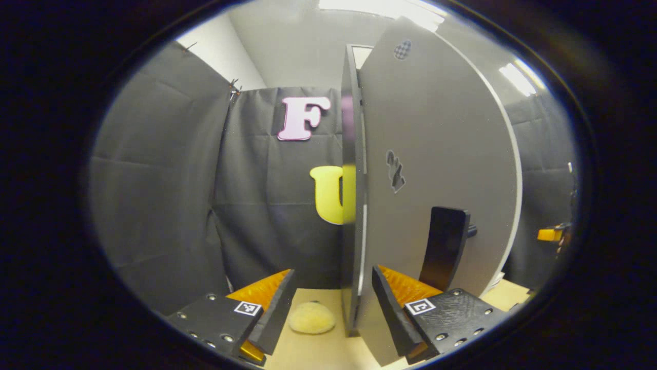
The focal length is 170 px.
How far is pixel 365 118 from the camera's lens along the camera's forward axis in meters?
0.332

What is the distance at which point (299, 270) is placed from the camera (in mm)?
809

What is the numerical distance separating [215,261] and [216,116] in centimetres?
96.5

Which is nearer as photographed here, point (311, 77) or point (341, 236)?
point (341, 236)

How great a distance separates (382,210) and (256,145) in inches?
32.89

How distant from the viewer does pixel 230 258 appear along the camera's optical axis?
0.768m

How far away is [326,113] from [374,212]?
80.8 centimetres

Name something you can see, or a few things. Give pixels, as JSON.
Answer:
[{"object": "small sticker", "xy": [395, 171]}, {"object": "dark upright handle", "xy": [444, 246]}]

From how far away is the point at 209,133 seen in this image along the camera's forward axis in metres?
0.716

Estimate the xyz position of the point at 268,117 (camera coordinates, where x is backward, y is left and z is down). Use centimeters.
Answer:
(-86.9, 36.3, -48.1)

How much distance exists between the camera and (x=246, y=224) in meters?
0.804

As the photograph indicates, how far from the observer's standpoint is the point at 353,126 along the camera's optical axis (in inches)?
13.27

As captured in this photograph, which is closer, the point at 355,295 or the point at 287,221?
the point at 355,295

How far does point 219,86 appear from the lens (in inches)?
28.14

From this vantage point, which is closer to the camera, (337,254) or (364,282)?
(364,282)

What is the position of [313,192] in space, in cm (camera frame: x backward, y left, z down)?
(-84.5, 7.8, 3.0)

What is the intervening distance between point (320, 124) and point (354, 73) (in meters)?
0.574

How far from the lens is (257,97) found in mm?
875
